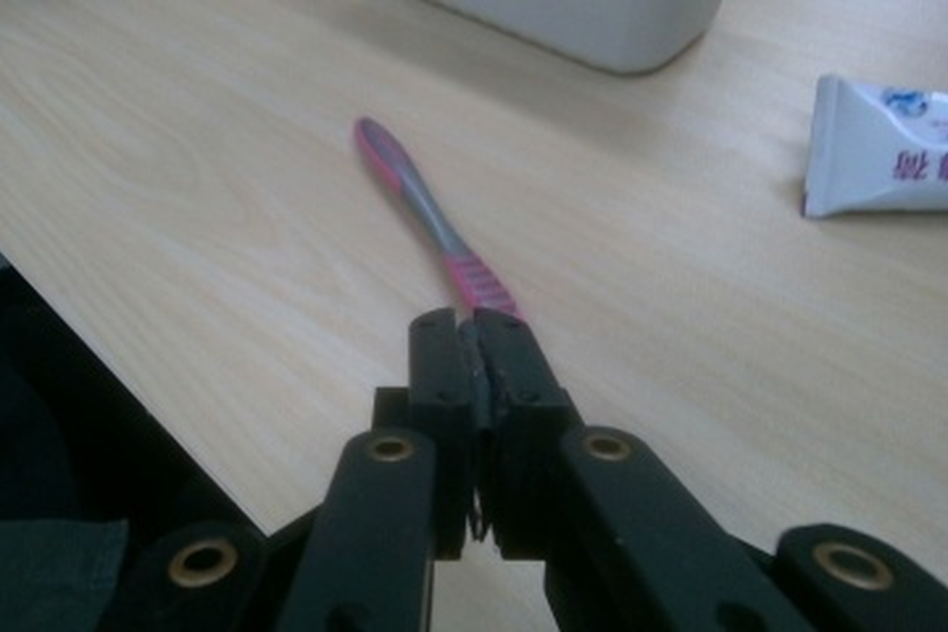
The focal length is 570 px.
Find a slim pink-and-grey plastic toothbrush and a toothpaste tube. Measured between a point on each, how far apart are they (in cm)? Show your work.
Slim pink-and-grey plastic toothbrush: at (483, 290), depth ≈ 16.9 cm
Toothpaste tube: at (888, 135), depth ≈ 16.9 cm
Gap across the image ≈ 12.9 cm
Depth gap = 16.9 - 16.9 = 0.0 cm
Straight-line distance = sqrt(gap across the image^2 + depth gap^2) = sqrt(12.9^2 + 0.0^2) = 12.9 cm
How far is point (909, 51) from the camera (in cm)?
22.0
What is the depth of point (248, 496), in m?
0.146
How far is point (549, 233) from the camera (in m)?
0.186
